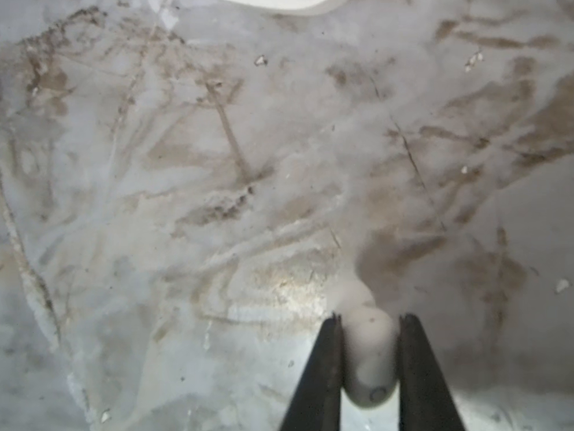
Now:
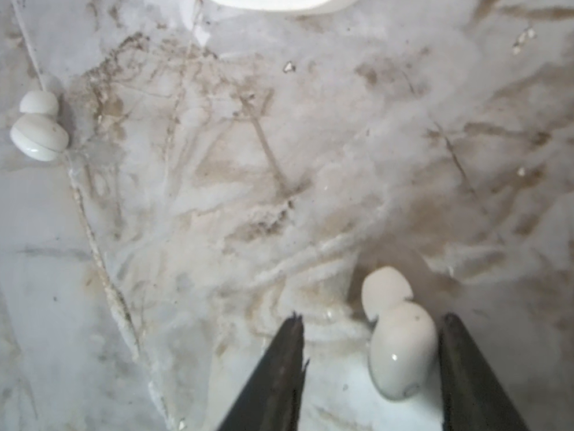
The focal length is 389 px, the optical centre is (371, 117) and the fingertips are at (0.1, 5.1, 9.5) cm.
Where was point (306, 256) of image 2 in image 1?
[262, 240]
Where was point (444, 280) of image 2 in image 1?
[392, 262]
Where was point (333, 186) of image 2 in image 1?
[295, 175]
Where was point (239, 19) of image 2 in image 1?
[212, 9]
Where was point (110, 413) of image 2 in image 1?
[13, 412]
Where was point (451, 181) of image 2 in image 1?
[405, 175]
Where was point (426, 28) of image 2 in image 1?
[394, 41]
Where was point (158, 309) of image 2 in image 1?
[88, 295]
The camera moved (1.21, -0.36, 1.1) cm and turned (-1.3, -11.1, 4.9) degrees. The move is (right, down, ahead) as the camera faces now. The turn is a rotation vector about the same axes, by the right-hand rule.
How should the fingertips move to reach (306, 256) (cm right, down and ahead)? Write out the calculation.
Match in image 1: (262, 240)
Lens distortion: small
Corrected for the turn = (262, 240) rotated by (1.3, 11.1, -4.9) degrees = (350, 232)
Shift in x = 350 − 306 = 44 px
Pixels from centre = 350 − 371 = -21 px
Depth = (focal length × move right − pixels from centre × move ahead) / shift = (389 × 1.21 − (-21) × 1.1) / 44 = (470.69 − (-23.1)) / 44 = 493.79 / 44 = 11.2 cm
Right of the camera ≈ -1.9 cm
Down from the camera ≈ 3.7 cm
From the fingertips = (right, down, depth) − fingertips = (-1.9, 3.7, 11.2) − (0.1, 5.1, 9.5) = (-2.0, -1.4, 1.7) cm
Between the fingers? no
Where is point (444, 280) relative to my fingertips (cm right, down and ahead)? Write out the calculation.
Match in image 1: (392, 262)
Lens distortion: small
Corrected for the turn = (392, 262) rotated by (1.3, 11.1, -4.9) degrees = (481, 251)
Shift in x = 481 − 444 = 37 px
Pixels from centre = 481 − 371 = 110 px
Depth = (focal length × move right − pixels from centre × move ahead) / shift = (389 × 1.21 − 110 × 1.1) / 37 = (470.69 − 121) / 37 = 349.69 / 37 = 9.5 cm
Right of the camera ≈ 1.8 cm
Down from the camera ≈ 3.7 cm
From the fingertips = (right, down, depth) − fingertips = (1.8, 3.7, 9.5) − (0.1, 5.1, 9.5) = (1.7, -1.4, 0.0) cm
Between the fingers? maybe
